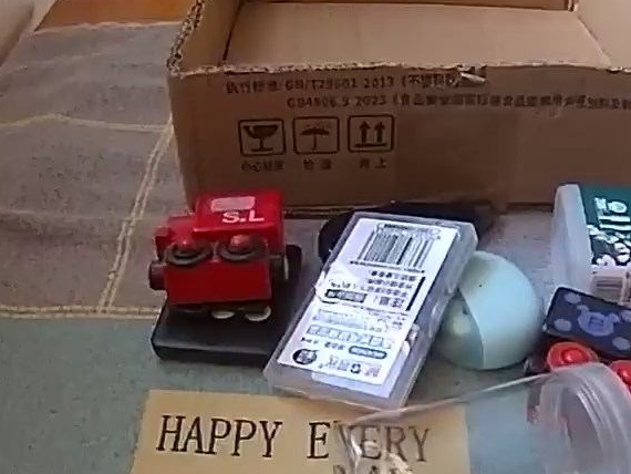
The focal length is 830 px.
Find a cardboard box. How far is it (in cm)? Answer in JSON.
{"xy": [420, 99], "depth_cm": 34.6}
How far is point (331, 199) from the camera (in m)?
0.382
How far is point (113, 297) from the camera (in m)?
0.350
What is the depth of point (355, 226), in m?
0.342
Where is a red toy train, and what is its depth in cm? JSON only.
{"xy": [223, 254], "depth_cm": 31.0}
